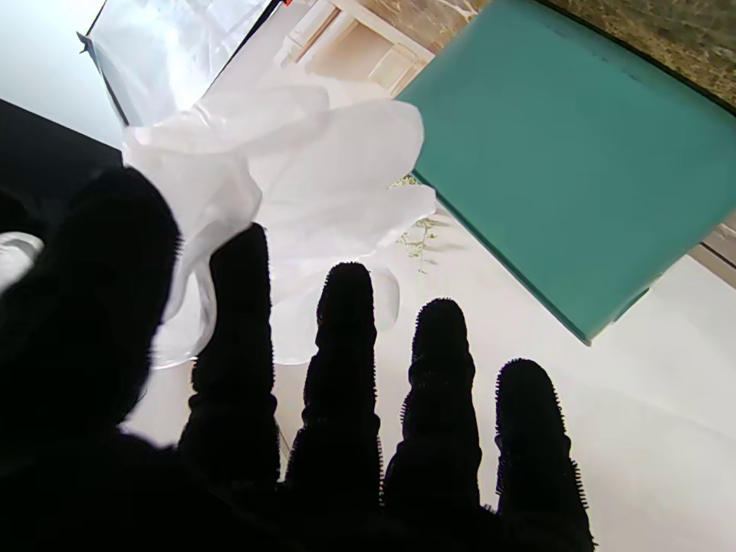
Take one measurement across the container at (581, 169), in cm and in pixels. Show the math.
Real size ≈ 22.2 cm
Edges: (463, 31), (685, 252)
Size in the image = sqrt((685 - 463)^2 + (252 - 31)^2) = 313 px
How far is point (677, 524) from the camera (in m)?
0.446
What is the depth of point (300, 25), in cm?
101.3
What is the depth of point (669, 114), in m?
0.246
